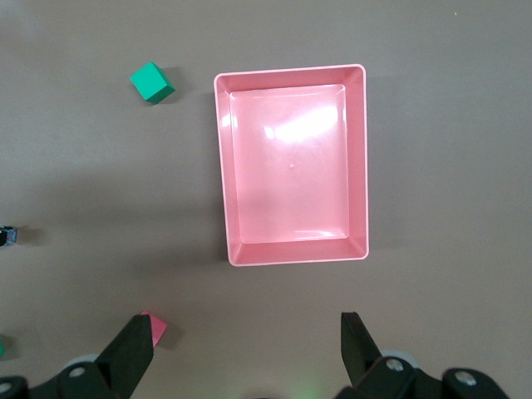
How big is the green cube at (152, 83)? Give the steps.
Physical size: about 5.4 cm
Edges: (140, 92), (165, 74)
Apparent size = sqrt((165 - 140)^2 + (92 - 74)^2) = 31 px
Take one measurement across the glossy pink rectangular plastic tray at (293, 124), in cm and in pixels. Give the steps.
Physical size: about 32.5 cm
Edges: (289, 70), (300, 261)
Apparent size = sqrt((300 - 289)^2 + (261 - 70)^2) = 191 px
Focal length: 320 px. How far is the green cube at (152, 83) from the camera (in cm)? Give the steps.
Distance = focal length * physical size / apparent size = 320 * 5.4 / 31 = 55.7 cm
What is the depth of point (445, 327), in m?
0.675
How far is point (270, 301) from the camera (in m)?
0.675
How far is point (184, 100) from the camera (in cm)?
61.3
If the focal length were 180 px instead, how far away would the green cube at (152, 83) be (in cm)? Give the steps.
Distance = focal length * physical size / apparent size = 180 * 5.4 / 31 = 31.4 cm
